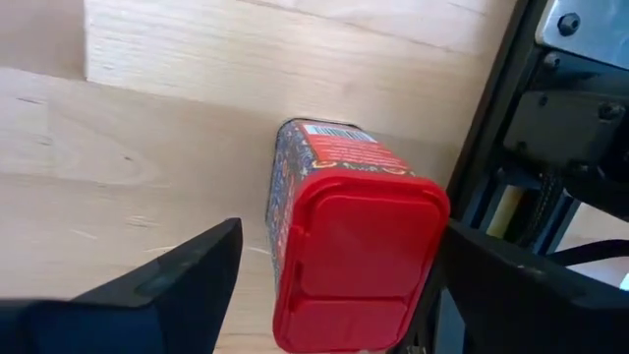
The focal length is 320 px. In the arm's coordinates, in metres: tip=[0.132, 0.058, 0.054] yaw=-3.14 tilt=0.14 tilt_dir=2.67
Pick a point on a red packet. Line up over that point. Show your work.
Red packet: pixel (350, 245)
Spot straight below the gripper: (345, 231)
Offset right in the image ≈ -0.002 m
Offset up in the image ≈ 0.006 m (measured in the arm's xy plane; from this camera angle, the point appears below the landing spot)
Image right, in the arm's axes = (cos(yaw), sin(yaw)) = (cos(-3.14), sin(-3.14)) = (-1.000, -0.002)
Image up, in the arm's axes = (-sin(yaw), cos(yaw)) = (0.002, -1.000)
Move = offset right * image right + offset up * image up = -0.002 * (-1.000, -0.002) + 0.006 * (0.002, -1.000) = (0.002, -0.006) m
New position = tip + move = (0.132, 0.058) + (0.002, -0.006) = (0.134, 0.052) m
Distance to move = sqrt(0.002^2 + (-0.006)^2) = 0.006 m
Lined up already (within 0.02 m)? 0.006 < 0.02, so yes
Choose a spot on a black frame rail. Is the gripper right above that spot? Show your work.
Black frame rail: pixel (501, 117)
Spot straight below the gripper: (345, 231)
Offset right in the image ≈ 0.088 m
Offset up in the image ≈ 0.025 m
Image right, in the arm's axes = (cos(yaw), sin(yaw)) = (cos(-3.14), sin(-3.14)) = (-1.000, -0.002)
Image up, in the arm's axes = (-sin(yaw), cos(yaw)) = (0.002, -1.000)
Move = offset right * image right + offset up * image up = 0.088 * (-1.000, -0.002) + 0.025 * (0.002, -1.000) = (-0.088, -0.025) m
New position = tip + move = (0.132, 0.058) + (-0.088, -0.025) = (0.044, 0.033) m
Distance to move = sqrt((-0.088)^2 + (-0.025)^2) = 0.091 m
Lined up (within 0.02 m)? 0.091 >= 0.02, so no
